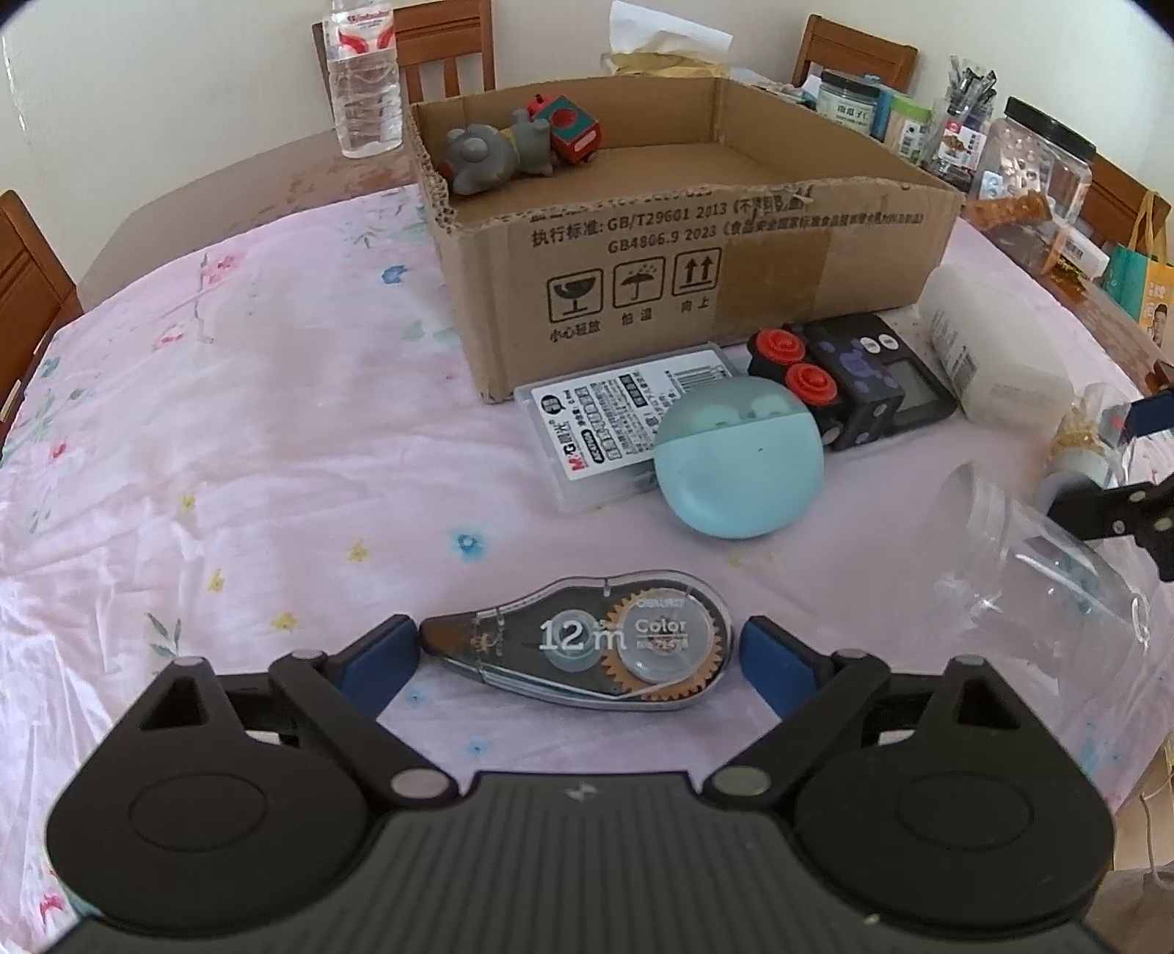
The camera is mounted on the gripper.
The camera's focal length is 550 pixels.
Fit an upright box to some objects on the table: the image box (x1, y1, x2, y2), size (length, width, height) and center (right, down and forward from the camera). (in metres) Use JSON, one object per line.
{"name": "light blue round case", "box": [654, 377, 823, 539], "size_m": [0.053, 0.043, 0.031], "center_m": [0.048, -0.002, 0.168]}

